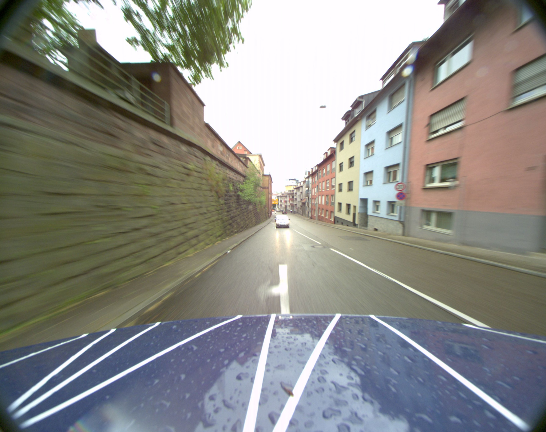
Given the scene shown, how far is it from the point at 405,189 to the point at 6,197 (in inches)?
624

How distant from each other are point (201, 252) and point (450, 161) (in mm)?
12938

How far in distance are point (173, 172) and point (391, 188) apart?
1476cm

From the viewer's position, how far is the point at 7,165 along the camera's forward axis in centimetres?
269

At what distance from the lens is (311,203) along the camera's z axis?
52.9 metres

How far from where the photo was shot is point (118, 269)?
4.10 metres

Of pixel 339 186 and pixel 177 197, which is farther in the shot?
pixel 339 186

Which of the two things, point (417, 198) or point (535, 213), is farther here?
point (417, 198)

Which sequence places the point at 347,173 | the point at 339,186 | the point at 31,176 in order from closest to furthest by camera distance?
1. the point at 31,176
2. the point at 347,173
3. the point at 339,186

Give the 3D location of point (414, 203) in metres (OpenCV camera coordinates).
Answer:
(8.96, -0.91, 12.26)

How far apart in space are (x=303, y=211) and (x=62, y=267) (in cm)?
7024

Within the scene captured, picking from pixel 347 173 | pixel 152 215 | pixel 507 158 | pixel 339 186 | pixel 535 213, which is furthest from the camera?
pixel 339 186

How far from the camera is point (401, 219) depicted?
1330 cm

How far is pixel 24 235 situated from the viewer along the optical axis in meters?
2.72

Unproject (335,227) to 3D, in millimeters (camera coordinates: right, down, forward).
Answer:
(7579, 1192, 23526)

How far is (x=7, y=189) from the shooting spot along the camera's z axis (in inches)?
104

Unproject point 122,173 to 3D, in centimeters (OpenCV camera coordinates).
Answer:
(-362, -107, 457)

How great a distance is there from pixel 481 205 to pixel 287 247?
27.9 ft

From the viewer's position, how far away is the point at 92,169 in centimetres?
395

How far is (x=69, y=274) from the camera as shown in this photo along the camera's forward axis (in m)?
3.20

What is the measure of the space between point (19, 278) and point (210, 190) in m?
8.28

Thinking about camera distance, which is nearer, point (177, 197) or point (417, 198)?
point (177, 197)

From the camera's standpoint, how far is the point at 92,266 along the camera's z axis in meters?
3.60
